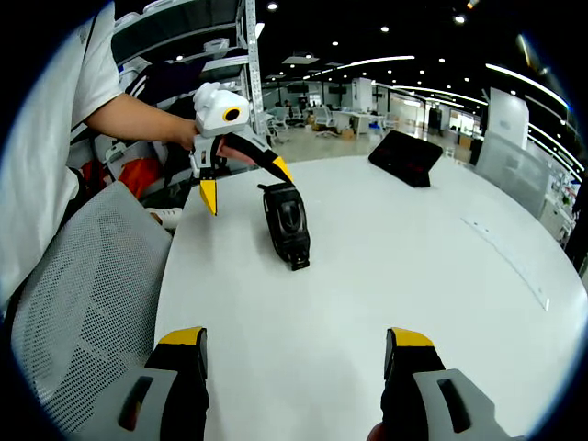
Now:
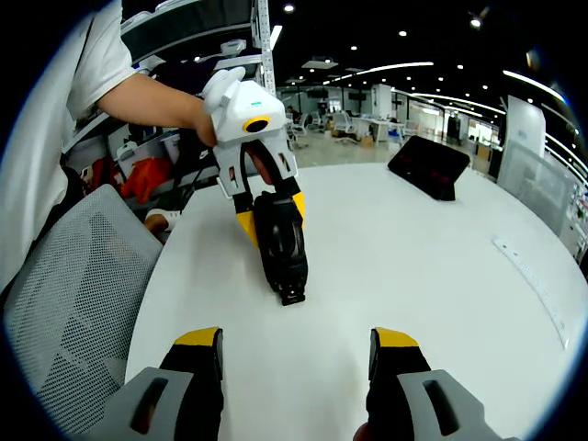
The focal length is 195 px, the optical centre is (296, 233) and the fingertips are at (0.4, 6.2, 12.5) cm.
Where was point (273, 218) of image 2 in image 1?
[281, 202]
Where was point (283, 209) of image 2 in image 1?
[288, 194]
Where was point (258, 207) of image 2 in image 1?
[269, 194]
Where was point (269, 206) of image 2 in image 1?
[277, 193]
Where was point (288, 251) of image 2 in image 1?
[295, 226]
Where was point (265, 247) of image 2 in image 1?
[275, 226]
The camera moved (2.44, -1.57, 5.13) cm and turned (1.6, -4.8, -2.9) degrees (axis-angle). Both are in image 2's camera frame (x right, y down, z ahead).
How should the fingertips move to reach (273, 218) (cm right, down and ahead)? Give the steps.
Same point in image 1: (281, 202)
Lens distortion: small
Corrected for the turn = (281, 202) rotated by (-1.6, 4.8, 2.9) degrees = (299, 207)
Disparity in x = 299 − 273 = 26 px
Pixels from centre = 299 − 296 = 3 px
Depth = (focal length × move right − pixels from centre × move ahead) ÷ disparity = (195 × 2.44 − 3 × 5.13) ÷ 26 = (475.8 − 15.39) ÷ 26 = 460.41 ÷ 26 = 17.7 cm
Right of the camera = (x − centre x) × depth ÷ focal length = (273 − 296) × 17.7 ÷ 195 = -2.1 cm
Down from the camera = (y − centre y) × depth ÷ focal length = (218 − 233) × 17.7 ÷ 195 = -1.4 cm
From the fingertips = (right, down, depth) − fingertips = (-2.1, -1.4, 17.7) − (0.4, 6.2, 12.5) = (-2.5, -7.6, 5.2) cm
Between the fingers? no
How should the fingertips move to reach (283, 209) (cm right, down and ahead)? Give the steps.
Same point in image 1: (288, 194)
Lens distortion: small
Corrected for the turn = (288, 194) rotated by (-1.6, 4.8, 2.9) degrees = (306, 200)
Disparity in x = 306 − 283 = 23 px
Pixels from centre = 306 − 296 = 10 px
Depth = (focal length × move right − pixels from centre × move ahead) ÷ disparity = (195 × 2.44 − 10 × 5.13) ÷ 23 = (475.8 − 51.3) ÷ 23 = 424.5 ÷ 23 = 18.5 cm
Right of the camera = (x − centre x) × depth ÷ focal length = (283 − 296) × 18.5 ÷ 195 = -1.2 cm
Down from the camera = (y − centre y) × depth ÷ focal length = (209 − 233) × 18.5 ÷ 195 = -2.3 cm
From the fingertips = (right, down, depth) − fingertips = (-1.2, -2.3, 18.5) − (0.4, 6.2, 12.5) = (-1.6, -8.5, 6.0) cm
Between the fingers? no
